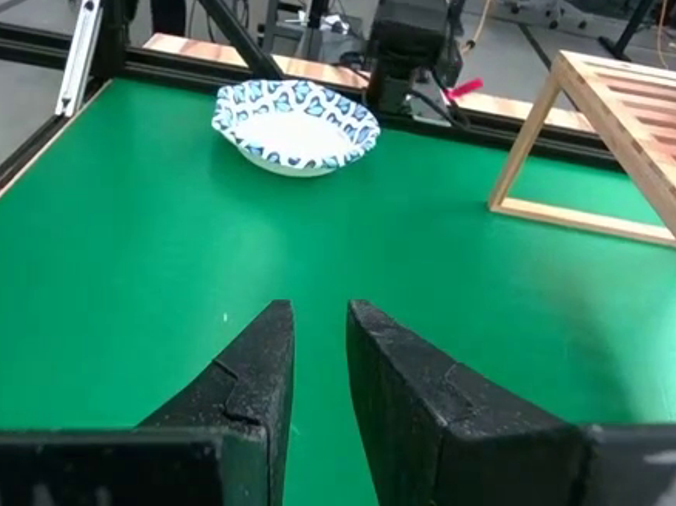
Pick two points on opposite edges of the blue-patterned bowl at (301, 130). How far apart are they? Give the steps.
Real size ≈ 18.6 cm
Opposite edges: (213, 128), (378, 128)
Size in the image = 378 - 213 = 165 px
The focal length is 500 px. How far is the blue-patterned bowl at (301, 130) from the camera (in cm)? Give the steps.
Distance from the camera = focal length · real size / size in the image = 500 · 18.6 / 165 = 56.4 cm
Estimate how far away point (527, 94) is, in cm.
310.8
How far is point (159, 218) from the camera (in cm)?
46.0
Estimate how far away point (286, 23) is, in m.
2.76
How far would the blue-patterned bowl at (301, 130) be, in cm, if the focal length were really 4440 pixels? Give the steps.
Distance from the camera = focal length · real size / size in the image = 4440 · 18.6 / 165 = 500.5 cm
